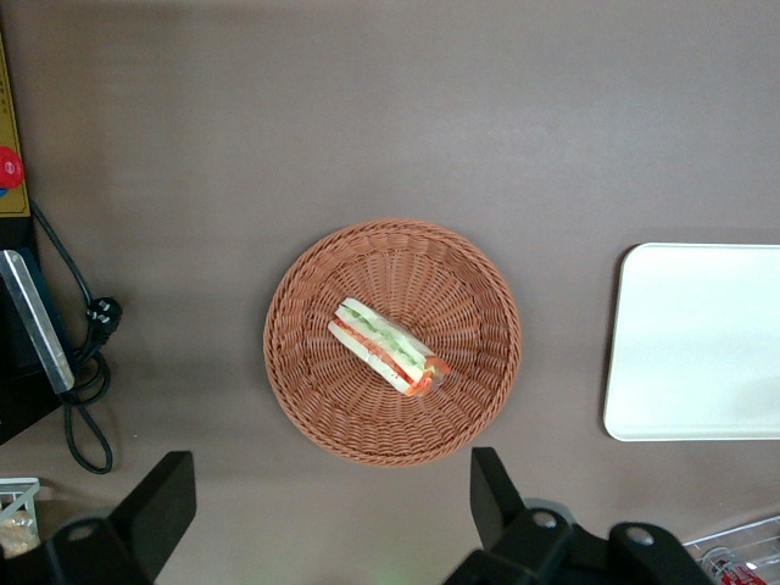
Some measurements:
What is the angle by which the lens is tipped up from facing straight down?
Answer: 11 degrees
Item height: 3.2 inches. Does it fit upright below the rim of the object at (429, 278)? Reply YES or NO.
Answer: NO
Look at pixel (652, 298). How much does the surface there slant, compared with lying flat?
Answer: 1 degree
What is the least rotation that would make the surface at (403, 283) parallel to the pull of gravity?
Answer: 89 degrees
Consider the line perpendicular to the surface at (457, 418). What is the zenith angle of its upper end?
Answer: 50 degrees
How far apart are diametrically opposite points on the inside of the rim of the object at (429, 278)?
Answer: 10.8 inches
